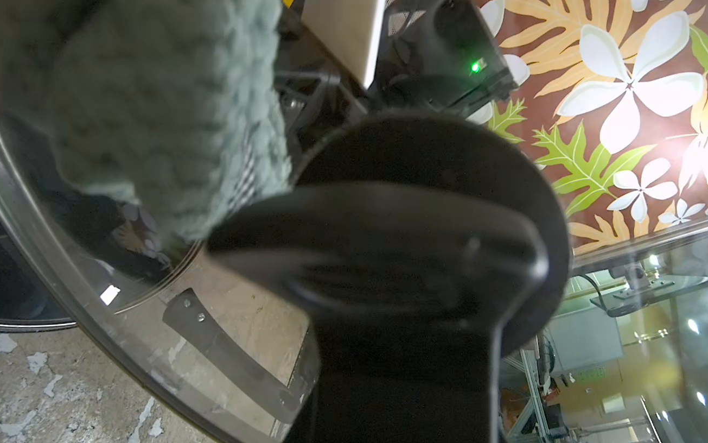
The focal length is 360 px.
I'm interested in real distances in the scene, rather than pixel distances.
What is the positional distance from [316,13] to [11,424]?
36.7cm

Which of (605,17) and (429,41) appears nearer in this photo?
(429,41)

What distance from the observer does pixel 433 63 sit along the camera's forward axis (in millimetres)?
213

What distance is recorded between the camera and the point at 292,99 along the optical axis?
160mm

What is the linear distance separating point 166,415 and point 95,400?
0.075 m

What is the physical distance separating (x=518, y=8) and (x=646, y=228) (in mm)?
554

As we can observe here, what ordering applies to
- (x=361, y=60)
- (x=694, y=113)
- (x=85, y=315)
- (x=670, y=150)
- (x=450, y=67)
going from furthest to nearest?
1. (x=670, y=150)
2. (x=694, y=113)
3. (x=450, y=67)
4. (x=361, y=60)
5. (x=85, y=315)

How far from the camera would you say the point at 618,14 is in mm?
587

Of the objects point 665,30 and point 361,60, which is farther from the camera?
point 665,30

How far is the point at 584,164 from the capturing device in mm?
729

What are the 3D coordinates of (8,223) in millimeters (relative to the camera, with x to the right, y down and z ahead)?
(-91, 0, 111)

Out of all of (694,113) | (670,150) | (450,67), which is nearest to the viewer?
(450,67)

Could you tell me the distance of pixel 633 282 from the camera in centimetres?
80.5

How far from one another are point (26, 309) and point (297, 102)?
235 millimetres

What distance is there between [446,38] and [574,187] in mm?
706

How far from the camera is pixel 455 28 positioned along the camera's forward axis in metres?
0.204

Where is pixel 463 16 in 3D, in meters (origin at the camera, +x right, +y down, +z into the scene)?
(0.065, -0.115, 0.202)

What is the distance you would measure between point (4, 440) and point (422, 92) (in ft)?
1.275

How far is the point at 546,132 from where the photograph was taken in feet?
2.345

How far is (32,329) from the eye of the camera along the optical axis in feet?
0.890

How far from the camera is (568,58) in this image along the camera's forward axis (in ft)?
2.098

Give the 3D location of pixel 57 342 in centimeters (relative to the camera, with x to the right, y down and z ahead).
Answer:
(-25.3, 9.5, 36.2)

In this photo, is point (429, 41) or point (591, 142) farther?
point (591, 142)
